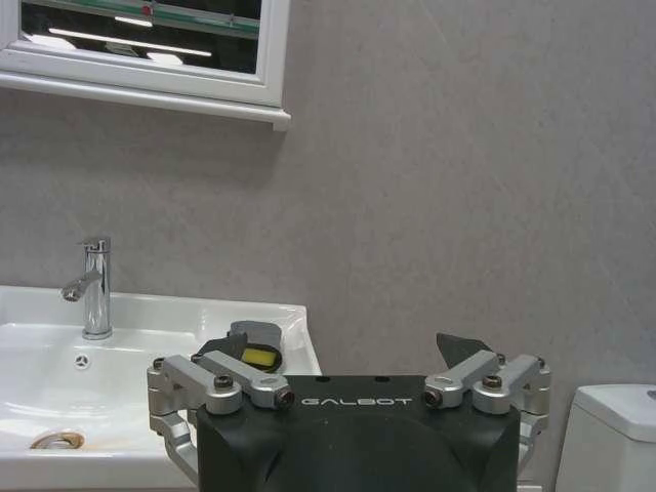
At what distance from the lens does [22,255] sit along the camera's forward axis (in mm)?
801

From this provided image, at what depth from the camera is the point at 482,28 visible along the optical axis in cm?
85.9

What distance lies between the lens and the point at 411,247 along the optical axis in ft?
2.967

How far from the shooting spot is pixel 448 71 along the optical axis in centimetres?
86.2

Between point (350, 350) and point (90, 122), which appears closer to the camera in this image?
point (90, 122)

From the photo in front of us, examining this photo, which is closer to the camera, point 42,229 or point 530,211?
point 42,229

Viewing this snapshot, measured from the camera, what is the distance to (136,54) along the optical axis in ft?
2.350

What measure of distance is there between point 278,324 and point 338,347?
163mm

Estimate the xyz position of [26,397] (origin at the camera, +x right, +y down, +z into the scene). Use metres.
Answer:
(-0.513, 0.258, 0.688)

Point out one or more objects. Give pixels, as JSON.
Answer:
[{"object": "towel", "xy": [246, 349]}]

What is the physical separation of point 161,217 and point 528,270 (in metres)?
0.842

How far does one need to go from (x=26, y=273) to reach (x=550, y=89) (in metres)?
1.197

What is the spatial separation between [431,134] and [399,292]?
359mm

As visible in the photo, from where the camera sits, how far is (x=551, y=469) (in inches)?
40.23

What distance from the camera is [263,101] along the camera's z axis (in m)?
0.716

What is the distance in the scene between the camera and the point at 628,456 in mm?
846

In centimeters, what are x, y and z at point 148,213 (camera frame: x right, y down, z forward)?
(-35.8, -7.2, 82.2)

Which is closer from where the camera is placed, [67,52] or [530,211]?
[67,52]
